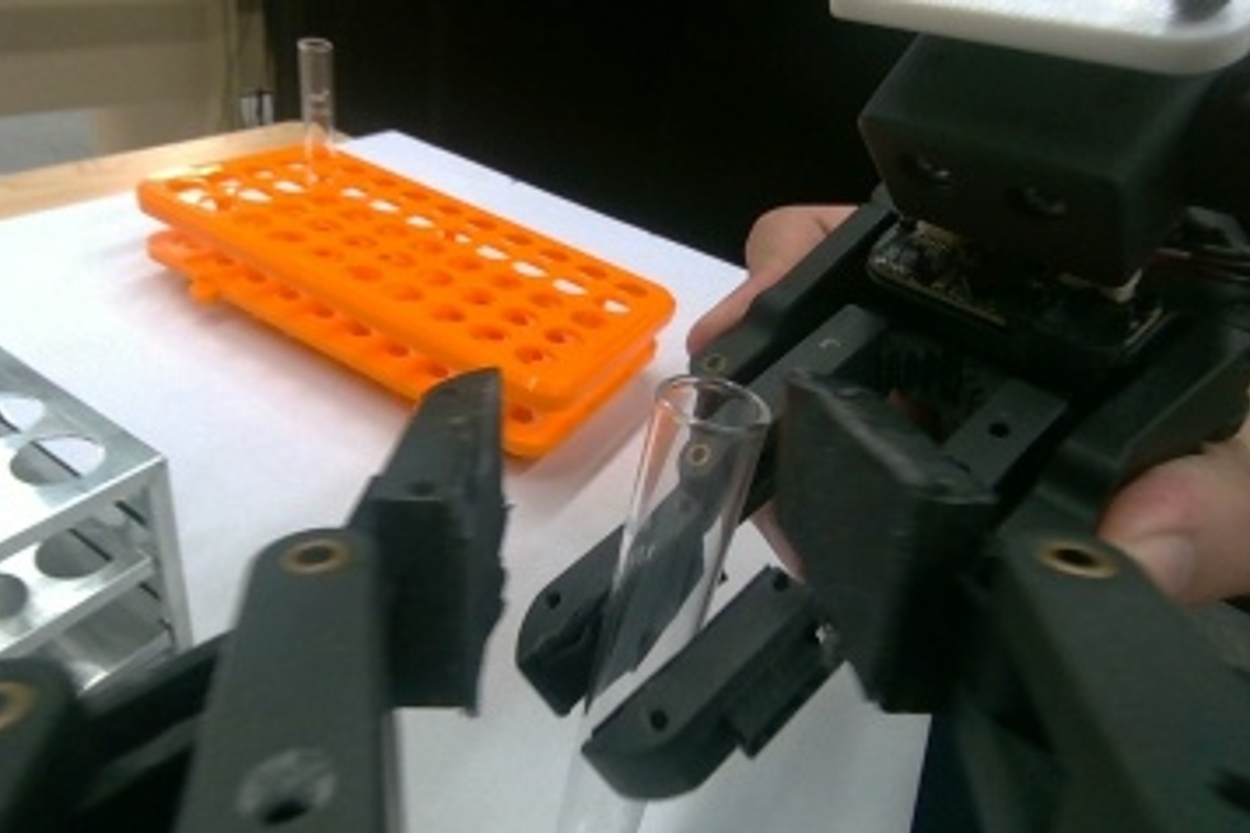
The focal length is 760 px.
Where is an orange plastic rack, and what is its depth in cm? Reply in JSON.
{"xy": [400, 278], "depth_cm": 33.2}
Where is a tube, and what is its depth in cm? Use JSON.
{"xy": [663, 530], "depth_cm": 10.7}
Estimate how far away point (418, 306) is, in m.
0.314
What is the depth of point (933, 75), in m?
0.116
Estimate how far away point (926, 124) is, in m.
0.114
